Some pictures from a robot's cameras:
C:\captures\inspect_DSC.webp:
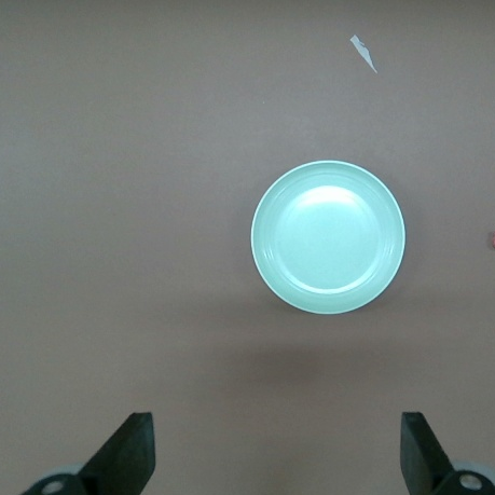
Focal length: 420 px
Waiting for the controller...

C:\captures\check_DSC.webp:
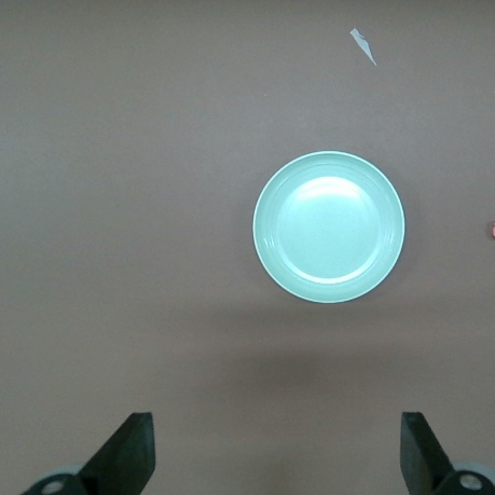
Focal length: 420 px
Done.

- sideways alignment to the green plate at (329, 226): Right by 4.2 centimeters
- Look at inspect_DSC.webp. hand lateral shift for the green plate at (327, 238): Right by 3.9 centimeters
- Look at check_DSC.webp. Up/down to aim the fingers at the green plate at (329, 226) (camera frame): Up
